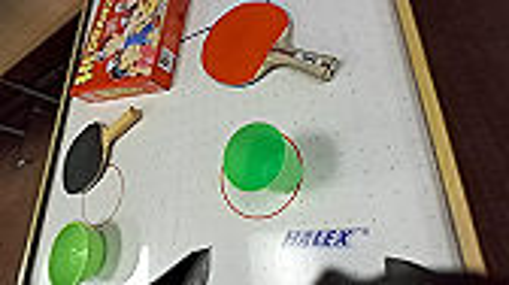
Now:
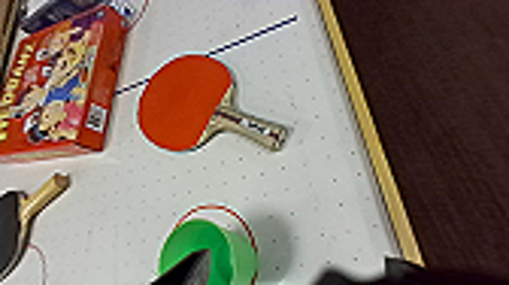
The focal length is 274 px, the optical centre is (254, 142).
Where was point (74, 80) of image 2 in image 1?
[147, 27]
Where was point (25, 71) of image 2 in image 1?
[106, 22]
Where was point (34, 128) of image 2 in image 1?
[116, 68]
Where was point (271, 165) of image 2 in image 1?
[321, 93]
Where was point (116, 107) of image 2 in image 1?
[182, 52]
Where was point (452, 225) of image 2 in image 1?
[503, 202]
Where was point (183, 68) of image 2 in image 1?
[243, 14]
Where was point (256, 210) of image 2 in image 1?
[303, 132]
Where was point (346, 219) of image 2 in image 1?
[388, 137]
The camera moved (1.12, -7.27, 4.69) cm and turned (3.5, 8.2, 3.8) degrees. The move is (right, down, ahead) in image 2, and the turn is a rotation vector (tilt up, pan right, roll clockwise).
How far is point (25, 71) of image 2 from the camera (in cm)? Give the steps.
Same point in image 1: (106, 22)
Lens distortion: small
Without the rotation = (106, 22) rotated by (-3.5, -8.2, -3.8) degrees = (47, 43)
Parallax in y = 43 − 71 = -28 px
Pixels from centre = 43 − 142 = -99 px
Depth = (focal length × move down − pixels from centre × move ahead) / parallax = (274 × (-7.27) − (-99) × 4.69) / (-28) = (-1991.98 − (-464.31)) / (-28) = -1527.67 / (-28) = 54.6 cm
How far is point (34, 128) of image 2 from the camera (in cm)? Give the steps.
Same point in image 1: (116, 68)
Lens distortion: small
Without the rotation = (116, 68) rotated by (-3.5, -8.2, -3.8) degrees = (61, 91)
Parallax in y = 91 − 128 = -37 px
Pixels from centre = 91 − 142 = -51 px
Depth = (focal length × move down − pixels from centre × move ahead) / parallax = (274 × (-7.27) − (-51) × 4.69) / (-37) = (-1991.98 − (-239.19)) / (-37) = -1752.79 / (-37) = 47.4 cm
